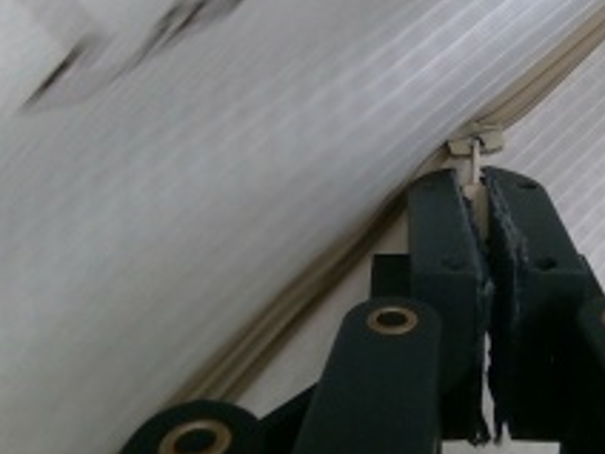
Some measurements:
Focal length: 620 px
Prompt: Which has the larger depth value, the spot at pixel x=47, y=224 or the spot at pixel x=520, y=227?
Response: Farther: the spot at pixel x=47, y=224

Prompt: Which is nearer to the camera, would you say: the spot at pixel x=489, y=81 or the spot at pixel x=309, y=426?
Response: The spot at pixel x=309, y=426 is the nearer one.

Prompt: What's the camera depth reading for the spot at pixel x=592, y=315? [mm] A rough figure will do.
Response: It's 66 millimetres away.

